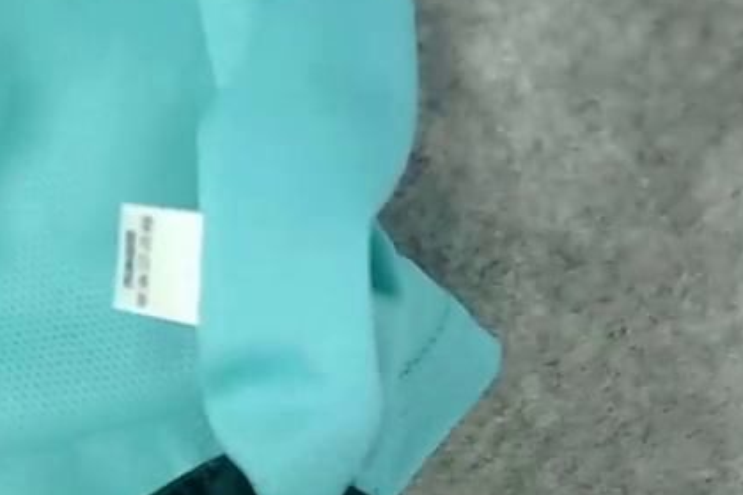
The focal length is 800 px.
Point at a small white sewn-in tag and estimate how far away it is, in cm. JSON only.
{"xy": [160, 238], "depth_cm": 13.5}
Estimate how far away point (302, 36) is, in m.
0.122
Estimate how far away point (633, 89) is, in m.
0.163
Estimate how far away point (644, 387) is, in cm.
18.4
